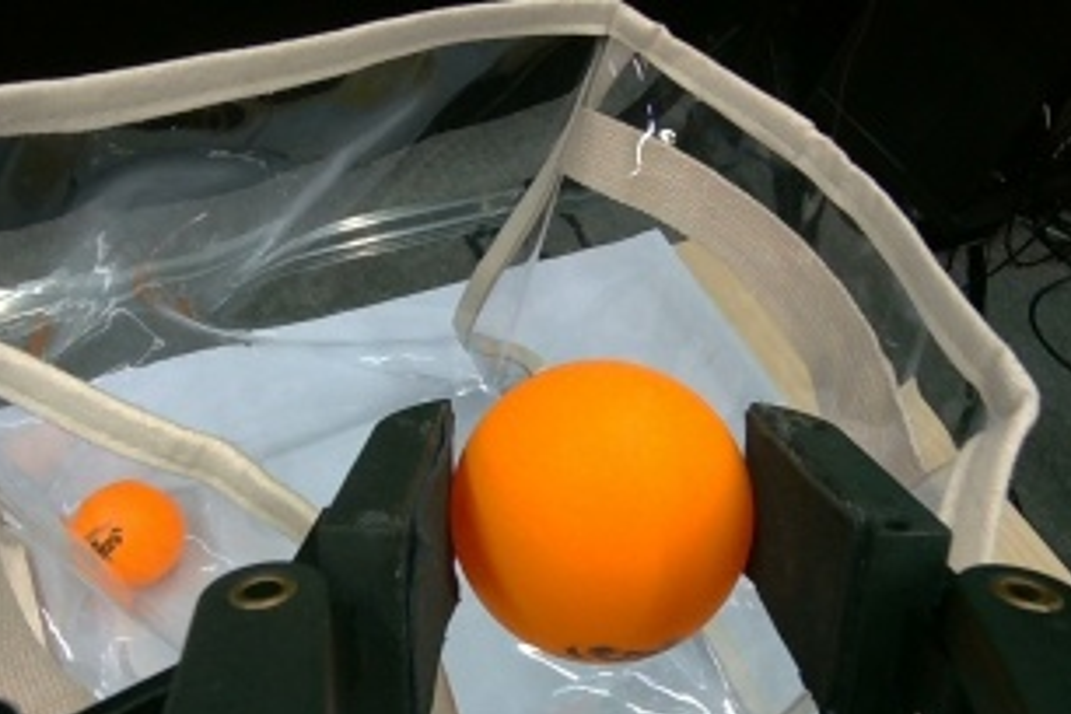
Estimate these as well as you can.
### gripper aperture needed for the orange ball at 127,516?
3.9 cm

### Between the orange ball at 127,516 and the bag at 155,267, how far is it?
10.8 cm

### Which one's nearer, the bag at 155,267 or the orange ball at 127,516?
the bag

